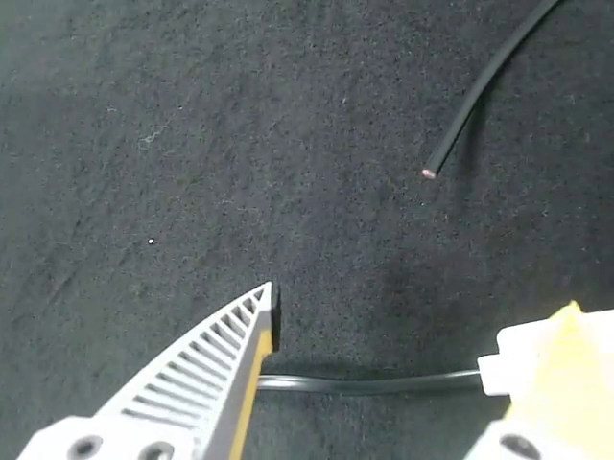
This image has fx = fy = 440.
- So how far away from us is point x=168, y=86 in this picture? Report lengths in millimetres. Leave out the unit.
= 208
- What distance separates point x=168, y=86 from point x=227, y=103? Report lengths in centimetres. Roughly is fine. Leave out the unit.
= 3
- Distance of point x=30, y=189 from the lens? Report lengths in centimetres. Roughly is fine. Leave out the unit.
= 22
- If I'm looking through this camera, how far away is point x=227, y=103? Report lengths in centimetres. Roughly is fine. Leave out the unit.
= 20
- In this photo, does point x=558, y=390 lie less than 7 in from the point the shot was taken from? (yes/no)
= Yes
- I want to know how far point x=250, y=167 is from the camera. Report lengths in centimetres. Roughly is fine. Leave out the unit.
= 19
